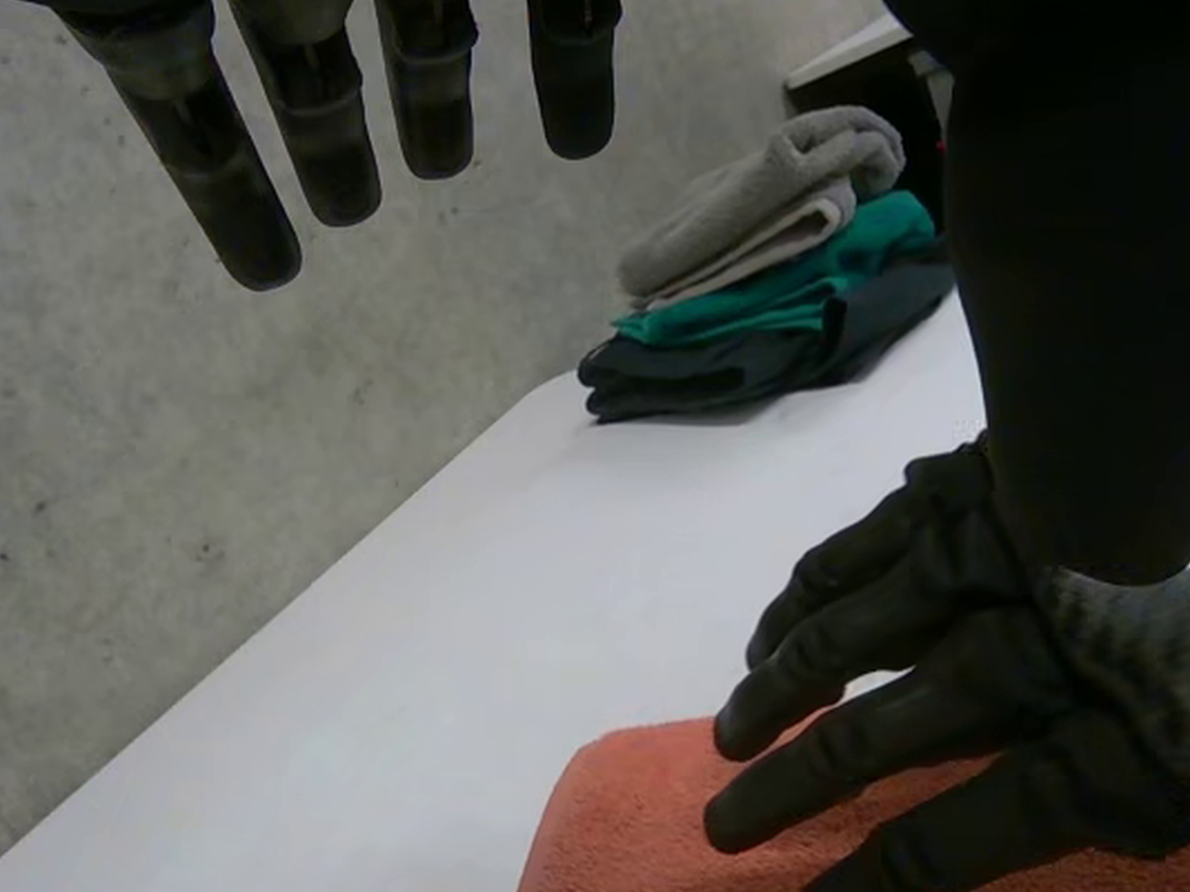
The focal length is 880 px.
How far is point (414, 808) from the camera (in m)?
0.385
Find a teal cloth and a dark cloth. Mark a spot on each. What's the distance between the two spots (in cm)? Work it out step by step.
Teal cloth: pixel (786, 299), depth ≈ 61.9 cm
Dark cloth: pixel (637, 379), depth ≈ 68.0 cm
Offset across the image ≈ 11.5 cm
Depth offset = 68.0 − 61.9 = 6.1 cm
Total distance = √(offset across the image² + depth offset²) = √(11.5² + 6.1²) = 13.0 cm
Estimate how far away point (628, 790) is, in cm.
26.6
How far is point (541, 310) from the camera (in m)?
1.017
